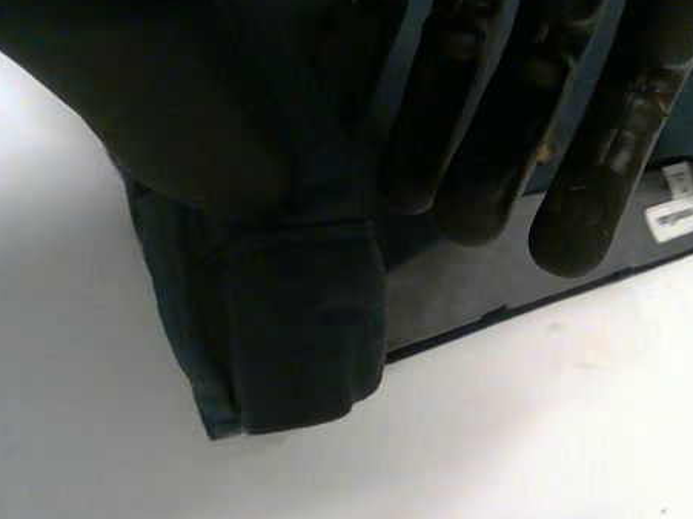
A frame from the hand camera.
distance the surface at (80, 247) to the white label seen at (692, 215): 0.267 m.
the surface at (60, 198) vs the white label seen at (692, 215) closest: The surface at (60, 198).
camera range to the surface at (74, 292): 0.163 m.
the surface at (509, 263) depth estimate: 0.226 m.
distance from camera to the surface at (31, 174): 0.166 m.
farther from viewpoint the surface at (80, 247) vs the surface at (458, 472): The surface at (458, 472).
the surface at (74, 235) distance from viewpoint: 0.167 m.
